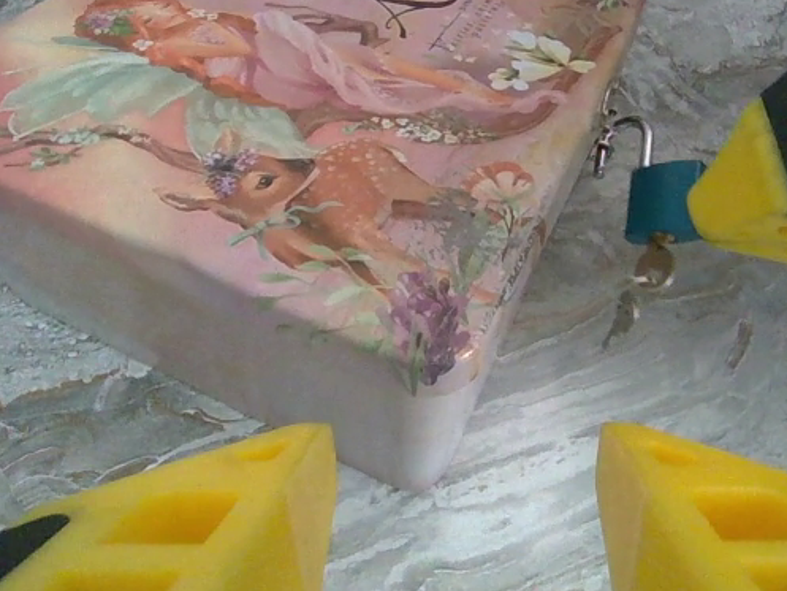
Query: Looking down the gripper's axis, how far ahead of the tips is the pink storybook box at <309, 113> in centimeters? Leave out the unit.
Result: 10.5
Query: left shift needed to align gripper with the pink storybook box at <309, 113>?
Result: Yep.
